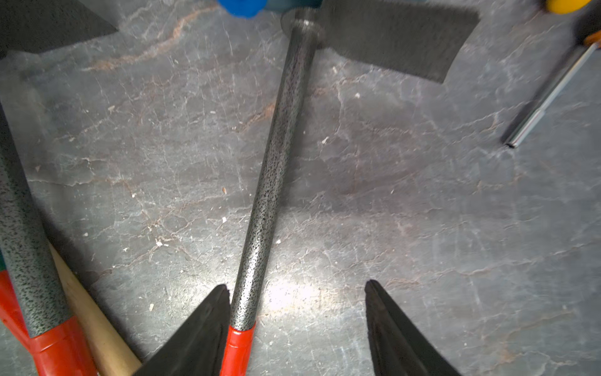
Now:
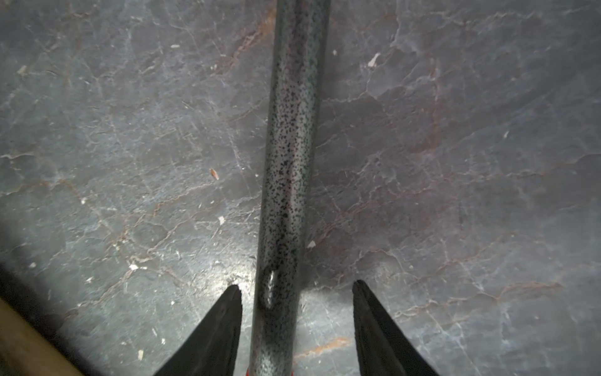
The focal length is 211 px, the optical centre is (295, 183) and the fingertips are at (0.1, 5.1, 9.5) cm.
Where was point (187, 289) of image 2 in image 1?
[193, 262]
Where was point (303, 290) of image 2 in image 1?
[269, 271]
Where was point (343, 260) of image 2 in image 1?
[296, 254]
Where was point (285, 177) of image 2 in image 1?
[266, 198]
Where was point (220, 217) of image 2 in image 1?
[223, 217]
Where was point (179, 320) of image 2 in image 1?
[184, 284]
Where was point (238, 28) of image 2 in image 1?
[251, 109]
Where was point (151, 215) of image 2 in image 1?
[178, 210]
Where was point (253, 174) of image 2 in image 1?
[248, 193]
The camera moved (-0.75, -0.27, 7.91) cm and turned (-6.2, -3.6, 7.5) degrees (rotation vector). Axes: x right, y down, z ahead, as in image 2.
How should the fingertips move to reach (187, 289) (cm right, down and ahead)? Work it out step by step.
Match in image 1: (193, 262)
Lens distortion: small
With the camera's turn undone = (193, 262) rotated by (6.2, 3.6, -7.5) degrees = (221, 246)
Parallax in y = 246 - 289 = -43 px
Pixels from centre = 246 - 183 = 63 px
Depth = (focal length × move down - pixels from centre × move ahead) / parallax = (211 × (-0.27) - 63 × 7.91) / (-43) = (-56.97 - 498.33) / (-43) = -555.3 / (-43) = 12.9 cm
Right of the camera ≈ -6.6 cm
Down from the camera ≈ 6.0 cm
Offset = (right, down, depth) - fingertips = (-6.6, 6.0, 12.9) - (0.1, 5.1, 9.5) = (-6.7, 0.9, 3.4) cm
Between the fingers? no
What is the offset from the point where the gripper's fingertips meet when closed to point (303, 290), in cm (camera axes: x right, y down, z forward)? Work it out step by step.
Match in image 1: (269, 271)
Lens distortion: small
With the camera's turn undone = (269, 271) rotated by (6.2, 3.6, -7.5) degrees = (293, 247)
Parallax in y = 247 - 290 = -43 px
Pixels from centre = 247 - 183 = 64 px
Depth = (focal length × move down - pixels from centre × move ahead) / parallax = (211 × (-0.27) - 64 × 7.91) / (-43) = (-56.97 - 506.24) / (-43) = -563.21 / (-43) = 13.1 cm
Right of the camera ≈ 0.5 cm
Down from the camera ≈ 6.2 cm
Offset = (right, down, depth) - fingertips = (0.5, 6.2, 13.1) - (0.1, 5.1, 9.5) = (0.4, 1.1, 3.6) cm
Between the fingers? no
